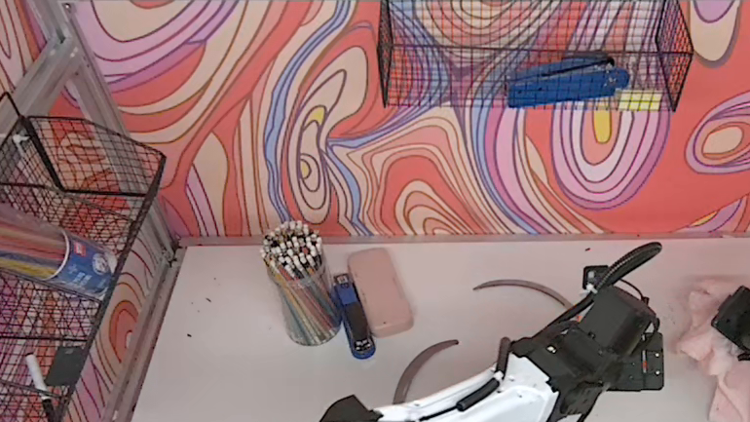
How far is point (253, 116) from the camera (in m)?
1.081
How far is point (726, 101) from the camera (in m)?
1.078
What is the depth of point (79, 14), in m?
0.946
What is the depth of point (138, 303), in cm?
118.5
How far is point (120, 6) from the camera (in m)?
0.940
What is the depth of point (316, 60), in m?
1.019
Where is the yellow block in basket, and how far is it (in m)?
(642, 99), 0.858 m
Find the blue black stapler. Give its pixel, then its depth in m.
(360, 342), 1.069 m
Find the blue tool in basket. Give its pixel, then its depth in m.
(596, 79), 0.873 m
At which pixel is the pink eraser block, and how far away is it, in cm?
(391, 314), 109.8 cm
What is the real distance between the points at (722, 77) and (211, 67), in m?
0.735
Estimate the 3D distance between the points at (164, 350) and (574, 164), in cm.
71.4
